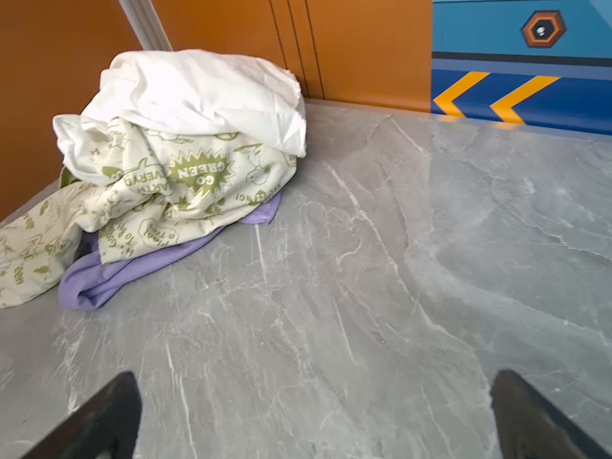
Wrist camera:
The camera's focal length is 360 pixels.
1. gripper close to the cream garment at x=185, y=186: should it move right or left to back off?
Right
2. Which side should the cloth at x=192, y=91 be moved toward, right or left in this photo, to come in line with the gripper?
Right
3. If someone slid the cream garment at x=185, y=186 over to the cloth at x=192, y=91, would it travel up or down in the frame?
Up
